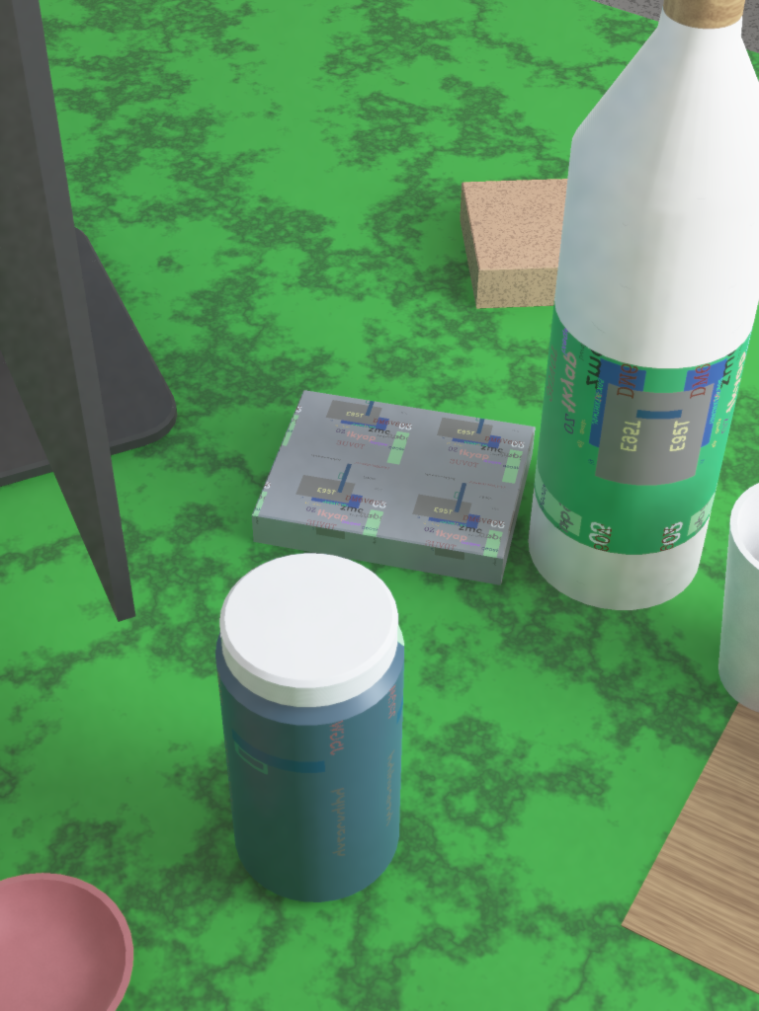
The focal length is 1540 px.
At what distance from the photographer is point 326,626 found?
0.561 m

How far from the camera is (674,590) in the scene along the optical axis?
2.508ft

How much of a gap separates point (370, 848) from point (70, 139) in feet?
2.061

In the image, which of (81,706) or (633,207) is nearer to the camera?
(633,207)

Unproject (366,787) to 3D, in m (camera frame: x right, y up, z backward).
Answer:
(-0.005, -0.109, -0.593)

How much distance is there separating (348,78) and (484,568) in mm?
507

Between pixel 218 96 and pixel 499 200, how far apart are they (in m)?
0.262

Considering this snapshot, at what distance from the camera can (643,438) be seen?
2.237 ft

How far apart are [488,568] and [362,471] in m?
0.088

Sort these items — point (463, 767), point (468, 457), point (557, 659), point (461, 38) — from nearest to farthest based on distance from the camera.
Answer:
point (463, 767), point (557, 659), point (468, 457), point (461, 38)

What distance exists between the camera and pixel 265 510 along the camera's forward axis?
780 mm

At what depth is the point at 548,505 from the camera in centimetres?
74.5

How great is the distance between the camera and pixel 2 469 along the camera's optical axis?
81.6cm

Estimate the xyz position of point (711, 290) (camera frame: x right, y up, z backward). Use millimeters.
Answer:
(135, 88, -627)

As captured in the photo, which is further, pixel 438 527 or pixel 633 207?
pixel 438 527

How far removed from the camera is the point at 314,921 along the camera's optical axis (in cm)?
63.9

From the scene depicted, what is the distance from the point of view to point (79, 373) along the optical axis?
0.559 m

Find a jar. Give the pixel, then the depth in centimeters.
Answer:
[312, 724], 55.4 centimeters
